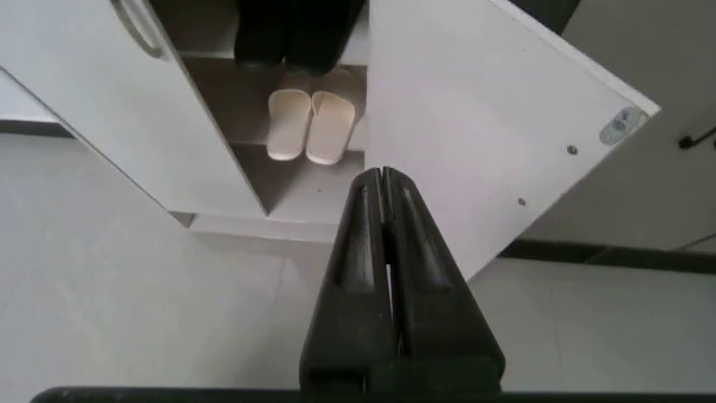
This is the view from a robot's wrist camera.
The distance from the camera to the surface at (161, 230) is 108 centimeters.
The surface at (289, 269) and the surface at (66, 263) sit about 65 centimeters from each other.
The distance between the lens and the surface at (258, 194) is 96 centimeters.
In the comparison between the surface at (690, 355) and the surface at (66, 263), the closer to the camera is the surface at (690, 355).
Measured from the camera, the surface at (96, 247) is 106 centimeters away.
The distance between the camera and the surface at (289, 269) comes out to 100 centimeters.
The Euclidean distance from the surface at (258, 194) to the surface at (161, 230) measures 36 centimeters.
